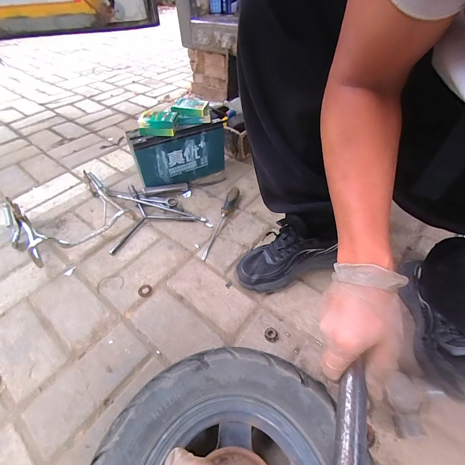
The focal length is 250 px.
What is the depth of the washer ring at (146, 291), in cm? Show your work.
Opposite edges: (137, 290), (152, 290)
Physical span across the view ≈ 3.2 cm
Span in pixels = 152 - 137 = 15 px
Distance = focal length · physical span / span in pixels = 250 · 3.2 / 15 = 53.3 cm
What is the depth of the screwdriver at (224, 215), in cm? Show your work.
Opposite edges: (236, 187), (205, 260)
Physical span across the view ≈ 20.9 cm
Span in pixels = √((236 - 205)² + (260 - 187)²) = 79 px
Distance = focal length · physical span / span in pixels = 250 · 20.9 / 79 = 66.1 cm
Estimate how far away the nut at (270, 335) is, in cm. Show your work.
Opposite edges: (271, 327), (271, 342)
Physical span across the view ≈ 2.9 cm
Span in pixels = 342 - 327 = 15 px
Distance = focal length · physical span / span in pixels = 250 · 2.9 / 15 = 48.3 cm
